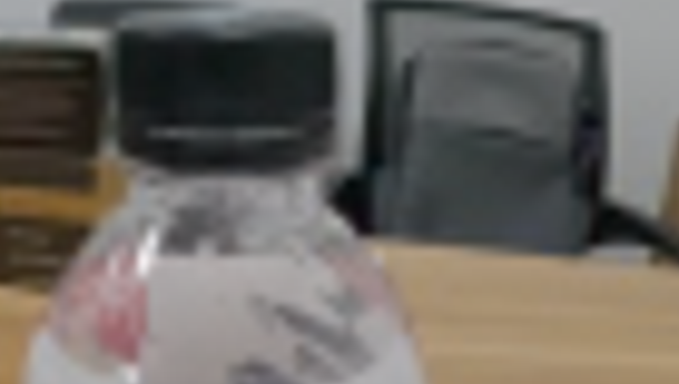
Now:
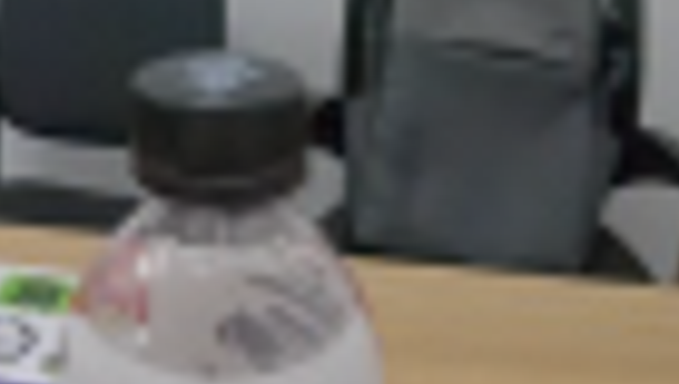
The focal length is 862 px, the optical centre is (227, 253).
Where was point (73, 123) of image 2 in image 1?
hidden
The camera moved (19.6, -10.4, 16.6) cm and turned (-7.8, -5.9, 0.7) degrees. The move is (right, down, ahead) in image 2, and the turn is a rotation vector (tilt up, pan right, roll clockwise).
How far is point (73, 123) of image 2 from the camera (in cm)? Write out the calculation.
Same point in image 1: hidden, so can't triangulate
Depth ≈ 134.8 cm
